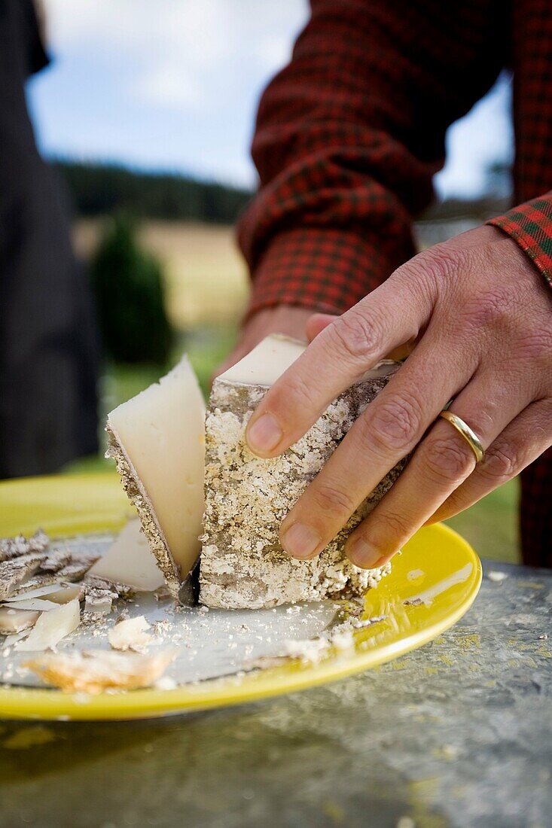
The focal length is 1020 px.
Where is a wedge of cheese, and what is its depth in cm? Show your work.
Position in the image: (274, 490)
Edges: (264, 604), (287, 339)
Span in the image = √((287 - 264)² + (604 - 339)²) = 266 px
Real span ≈ 9.4 cm
Depth = focal length · real span / span in the image = 1020 · 9.4 / 266 = 36.0 cm
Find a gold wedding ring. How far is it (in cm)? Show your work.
Position in the image: (465, 433)
Edges: (445, 409), (484, 455)
Span in the image = √((484 - 445)² + (455 - 409)²) = 60 px
Real span ≈ 2.1 cm
Depth = focal length · real span / span in the image = 1020 · 2.1 / 60 = 35.7 cm
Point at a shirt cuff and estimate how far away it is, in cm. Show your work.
Position in the image: (322, 269)
Edges: (253, 282), (412, 253)
Span in the image = √((412 - 253)² + (282 - 253)²) = 162 px
Real span ≈ 8.0 cm
Depth = focal length · real span / span in the image = 1020 · 8.0 / 162 = 50.4 cm
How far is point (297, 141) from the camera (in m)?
0.525
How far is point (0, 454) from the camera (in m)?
0.706
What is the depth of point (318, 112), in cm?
52.2
